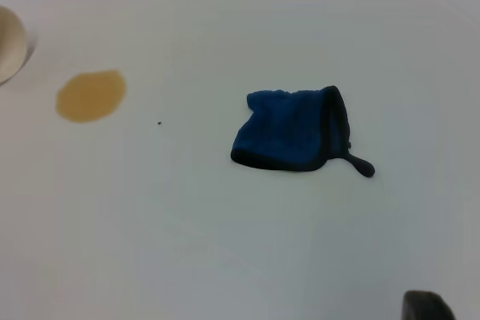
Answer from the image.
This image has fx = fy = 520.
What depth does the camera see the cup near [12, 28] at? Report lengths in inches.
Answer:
about 25.0 inches
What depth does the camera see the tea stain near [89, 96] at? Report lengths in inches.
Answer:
about 24.2 inches
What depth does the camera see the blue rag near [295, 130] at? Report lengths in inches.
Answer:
about 22.8 inches
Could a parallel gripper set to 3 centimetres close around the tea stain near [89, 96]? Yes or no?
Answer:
no
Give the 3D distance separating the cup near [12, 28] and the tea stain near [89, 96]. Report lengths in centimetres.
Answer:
about 13.4 centimetres
